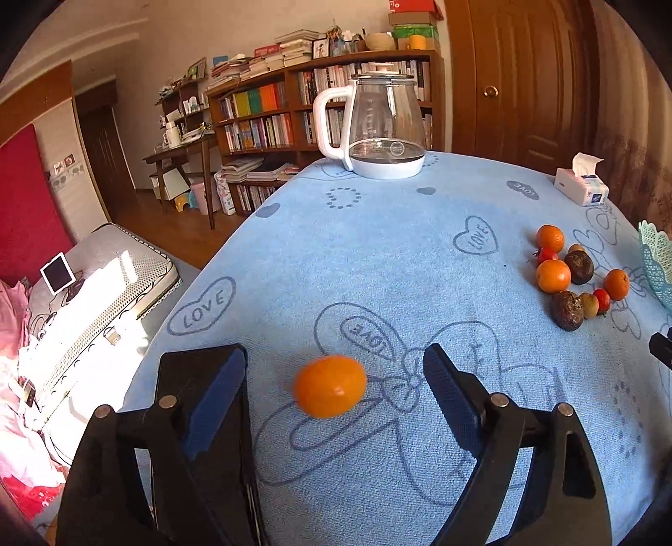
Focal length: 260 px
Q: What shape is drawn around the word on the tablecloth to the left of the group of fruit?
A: The word is inside a heart shape.
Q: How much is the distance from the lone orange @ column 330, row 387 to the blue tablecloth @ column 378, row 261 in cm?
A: 15.1 cm
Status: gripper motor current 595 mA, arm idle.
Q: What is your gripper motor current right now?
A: My gripper motor current is 595 mA.
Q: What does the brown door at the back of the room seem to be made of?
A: Wood.
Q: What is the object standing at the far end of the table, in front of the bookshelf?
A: It is a clear kettle or jug with a white handle and base.
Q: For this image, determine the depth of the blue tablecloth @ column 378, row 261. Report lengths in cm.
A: 25.2 cm
